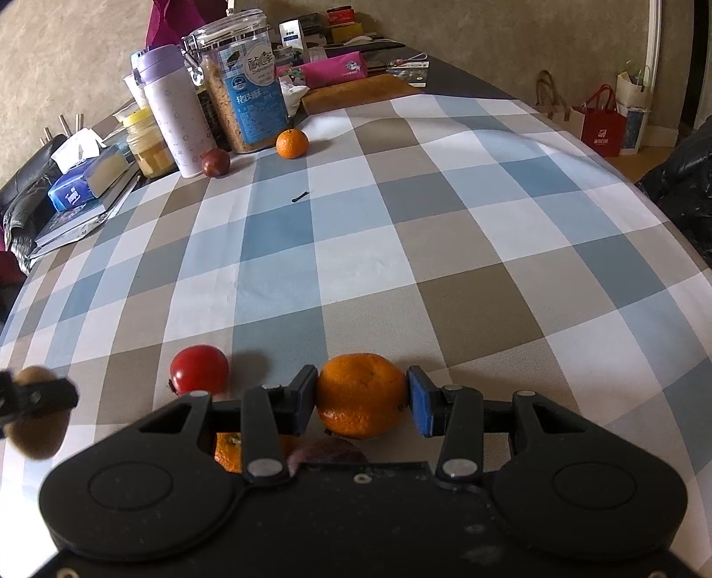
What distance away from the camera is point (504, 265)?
0.213 meters

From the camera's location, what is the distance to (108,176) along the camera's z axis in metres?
0.414

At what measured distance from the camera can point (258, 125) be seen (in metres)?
0.365

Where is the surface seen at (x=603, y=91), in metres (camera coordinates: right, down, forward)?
(1.390, -1.166, 1.281)

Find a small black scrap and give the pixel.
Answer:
[301,195]

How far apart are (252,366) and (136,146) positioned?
1.386 feet

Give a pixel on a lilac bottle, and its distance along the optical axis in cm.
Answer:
(178, 110), 32.0 cm

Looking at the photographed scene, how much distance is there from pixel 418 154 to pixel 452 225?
12.2 cm

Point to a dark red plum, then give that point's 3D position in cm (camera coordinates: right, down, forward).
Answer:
(216, 162), at (-17.6, -15.4, 34.9)

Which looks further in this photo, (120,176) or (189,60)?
(120,176)

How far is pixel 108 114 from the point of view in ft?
3.577

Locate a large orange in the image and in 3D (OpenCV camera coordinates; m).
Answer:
(360,395), at (-0.001, 0.040, 0.122)

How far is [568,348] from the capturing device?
0.546ft

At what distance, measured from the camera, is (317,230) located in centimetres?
26.5

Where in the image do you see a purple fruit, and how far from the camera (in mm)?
(325, 449), 122 mm

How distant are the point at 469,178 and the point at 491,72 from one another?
1.505 meters

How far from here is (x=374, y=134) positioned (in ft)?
1.176

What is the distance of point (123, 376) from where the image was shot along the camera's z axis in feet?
0.649

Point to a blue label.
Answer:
(244, 98)

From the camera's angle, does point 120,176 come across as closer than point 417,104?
No

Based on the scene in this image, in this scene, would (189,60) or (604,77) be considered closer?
(189,60)

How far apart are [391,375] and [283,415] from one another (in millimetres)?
51

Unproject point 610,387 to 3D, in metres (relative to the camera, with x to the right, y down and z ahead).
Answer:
(0.140, 0.054, 0.145)
